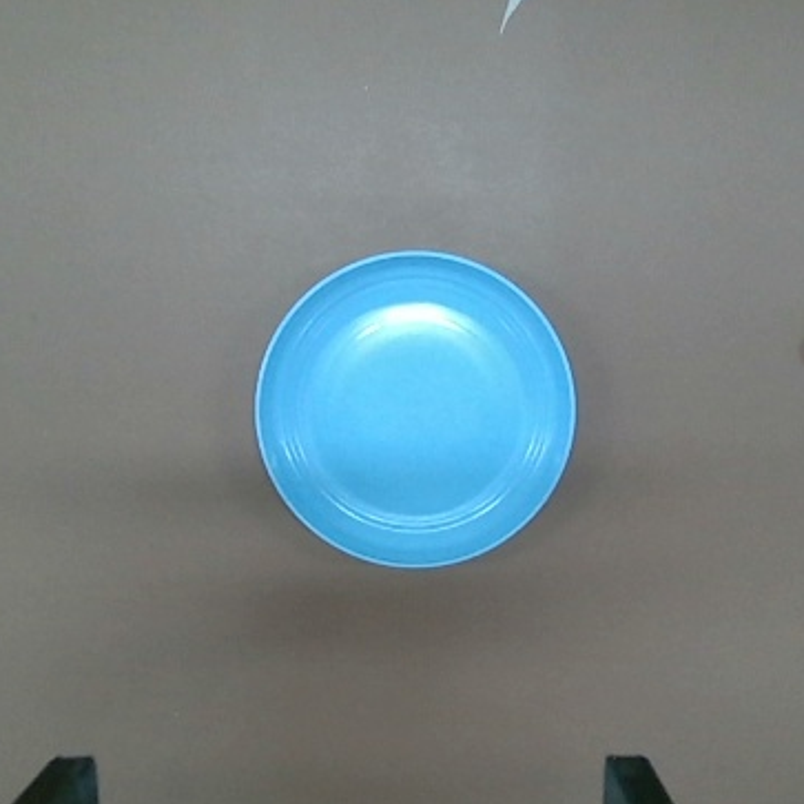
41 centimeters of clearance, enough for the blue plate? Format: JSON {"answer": true}
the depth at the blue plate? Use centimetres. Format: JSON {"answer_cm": 55.2}
